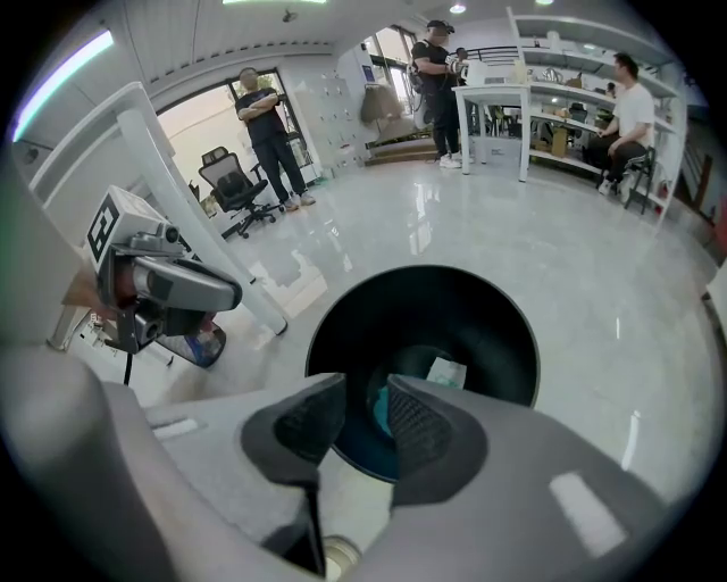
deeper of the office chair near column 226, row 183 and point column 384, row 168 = point column 384, row 168
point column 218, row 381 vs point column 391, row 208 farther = point column 391, row 208
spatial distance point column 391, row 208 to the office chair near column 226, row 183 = 205.3 centimetres
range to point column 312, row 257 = 84.4 centimetres
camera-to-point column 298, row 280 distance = 73.7 centimetres
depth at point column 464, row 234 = 64.8 centimetres
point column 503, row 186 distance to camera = 93.4 centimetres
